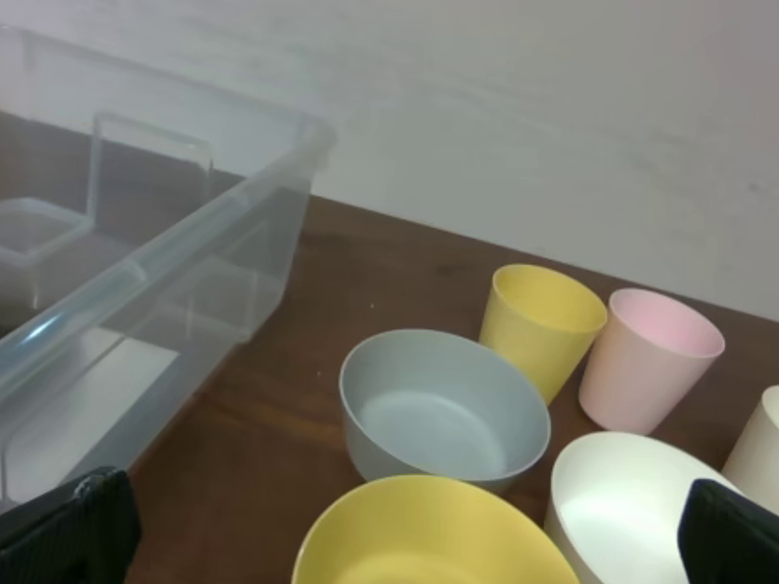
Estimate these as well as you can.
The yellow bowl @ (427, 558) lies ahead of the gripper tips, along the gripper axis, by 0.125 m.
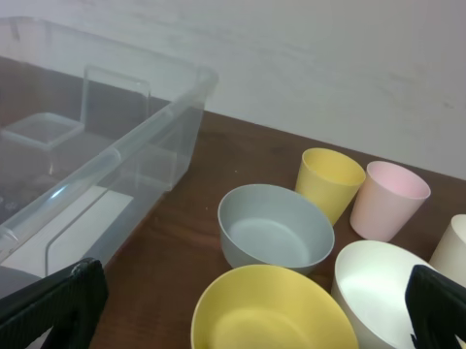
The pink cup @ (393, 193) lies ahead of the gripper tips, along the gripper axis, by 0.233 m.
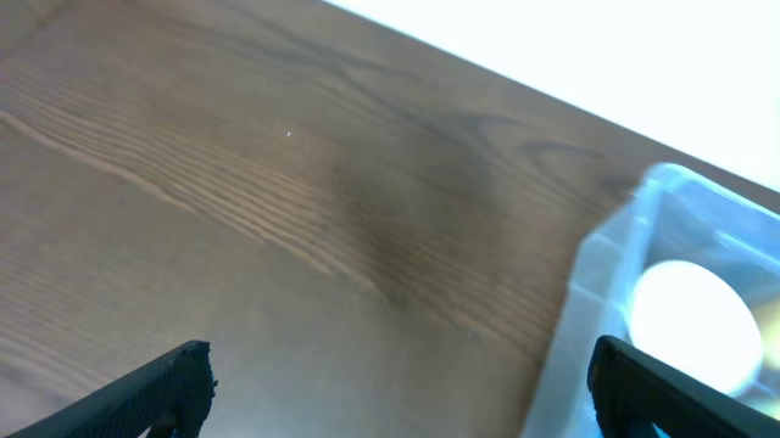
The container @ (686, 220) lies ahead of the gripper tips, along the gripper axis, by 0.266 m.
